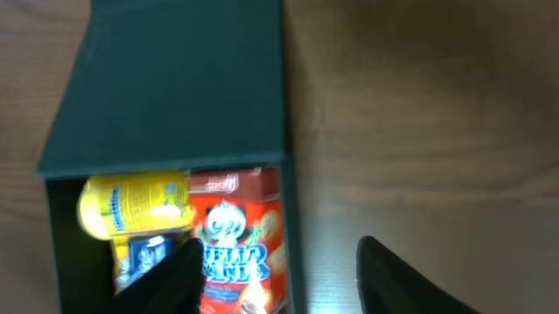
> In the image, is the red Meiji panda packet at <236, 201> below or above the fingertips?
The red Meiji panda packet at <236, 201> appears above the fingertips in the image.
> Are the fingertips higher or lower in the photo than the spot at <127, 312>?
In the photo, the fingertips appear higher than the spot at <127, 312>.
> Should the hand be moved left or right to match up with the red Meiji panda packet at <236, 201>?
Left, no doubt.
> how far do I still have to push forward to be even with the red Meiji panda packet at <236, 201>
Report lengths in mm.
The red Meiji panda packet at <236, 201>: 97 millimeters.
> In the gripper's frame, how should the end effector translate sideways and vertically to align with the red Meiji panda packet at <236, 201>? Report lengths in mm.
Move the gripper 29 millimeters to the left and 41 millimeters down.
